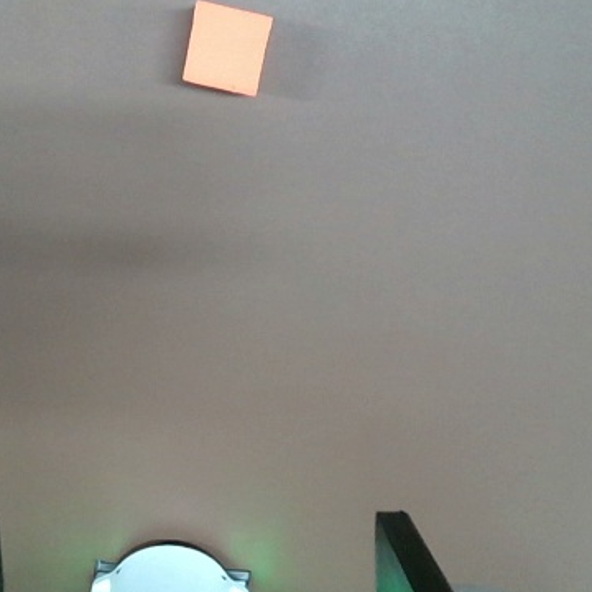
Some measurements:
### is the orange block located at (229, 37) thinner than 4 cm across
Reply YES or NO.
NO

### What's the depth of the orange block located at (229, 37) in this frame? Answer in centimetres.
about 50.9 cm

